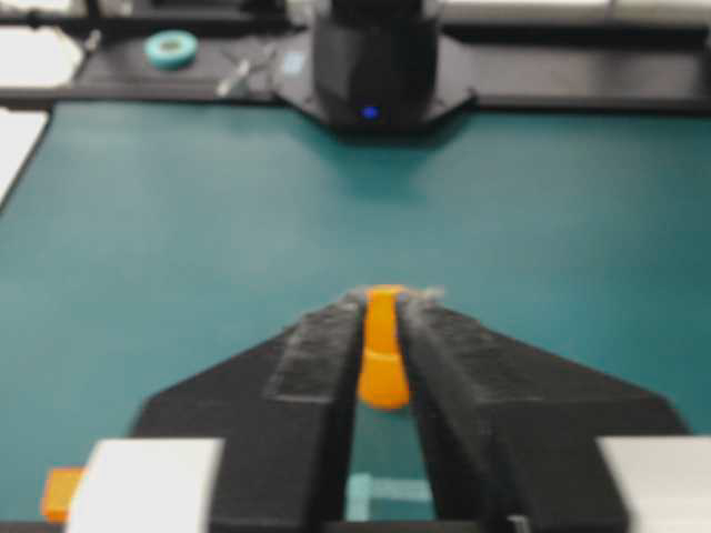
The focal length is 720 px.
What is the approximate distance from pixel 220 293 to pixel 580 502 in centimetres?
45.7

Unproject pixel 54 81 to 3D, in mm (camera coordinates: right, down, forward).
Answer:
(-302, -200, 737)

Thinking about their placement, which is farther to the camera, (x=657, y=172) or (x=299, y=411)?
(x=657, y=172)

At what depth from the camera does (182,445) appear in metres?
0.082

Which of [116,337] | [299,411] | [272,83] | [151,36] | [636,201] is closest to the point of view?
[299,411]

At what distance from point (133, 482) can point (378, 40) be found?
1.853 ft

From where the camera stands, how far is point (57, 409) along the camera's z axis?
0.452m

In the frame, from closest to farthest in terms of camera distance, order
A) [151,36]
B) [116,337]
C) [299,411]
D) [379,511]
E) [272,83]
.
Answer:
[299,411] < [379,511] < [116,337] < [272,83] < [151,36]

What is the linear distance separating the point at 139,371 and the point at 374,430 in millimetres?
159

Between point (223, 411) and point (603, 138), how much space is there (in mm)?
618

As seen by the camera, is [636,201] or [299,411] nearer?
[299,411]

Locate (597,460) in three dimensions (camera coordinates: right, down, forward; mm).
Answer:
(27, 20, 79)

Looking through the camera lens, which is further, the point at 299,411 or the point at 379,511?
the point at 379,511

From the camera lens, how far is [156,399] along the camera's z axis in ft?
0.313

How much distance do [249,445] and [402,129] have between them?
56.5cm

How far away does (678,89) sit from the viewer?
0.683 m

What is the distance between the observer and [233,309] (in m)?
0.509

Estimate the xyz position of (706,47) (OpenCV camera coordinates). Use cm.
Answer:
(36.5, -23.7, 74.1)

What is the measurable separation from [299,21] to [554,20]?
10.51 inches

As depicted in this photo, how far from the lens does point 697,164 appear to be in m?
0.613

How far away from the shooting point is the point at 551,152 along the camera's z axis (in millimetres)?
626

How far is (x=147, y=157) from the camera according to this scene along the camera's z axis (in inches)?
24.77

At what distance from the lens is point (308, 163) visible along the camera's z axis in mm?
621
